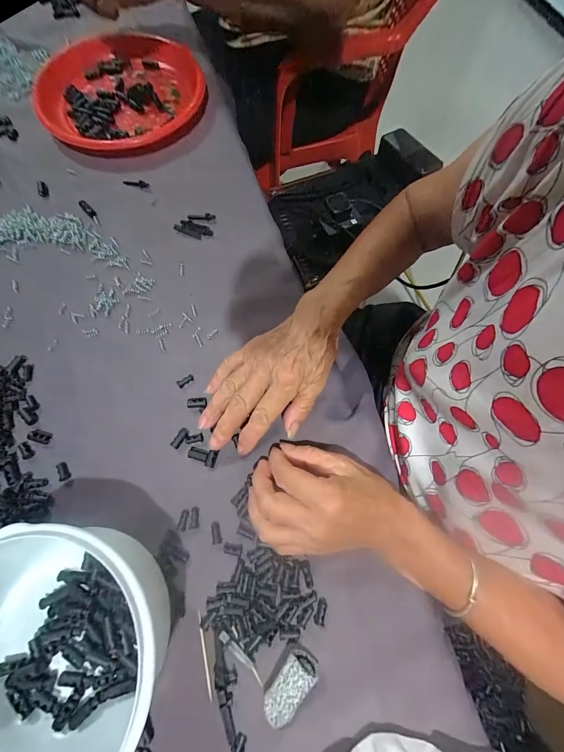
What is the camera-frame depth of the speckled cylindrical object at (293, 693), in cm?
23.0
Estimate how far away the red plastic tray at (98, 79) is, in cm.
41.3
